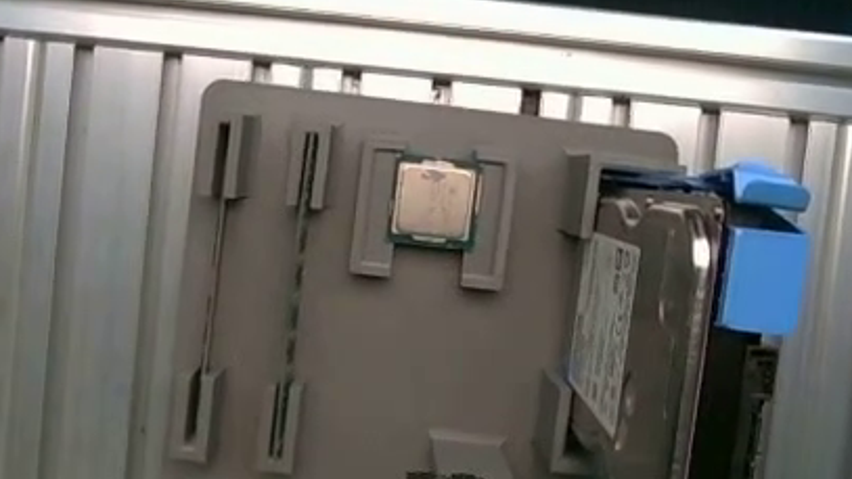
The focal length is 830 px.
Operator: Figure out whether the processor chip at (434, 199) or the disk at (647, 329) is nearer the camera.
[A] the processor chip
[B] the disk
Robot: B
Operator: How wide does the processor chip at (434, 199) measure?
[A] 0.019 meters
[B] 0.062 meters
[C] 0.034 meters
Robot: C
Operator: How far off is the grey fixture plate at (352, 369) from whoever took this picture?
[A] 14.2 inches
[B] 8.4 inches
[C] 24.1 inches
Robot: A
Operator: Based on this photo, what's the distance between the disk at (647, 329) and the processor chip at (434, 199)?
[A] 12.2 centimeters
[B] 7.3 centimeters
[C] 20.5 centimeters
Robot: A
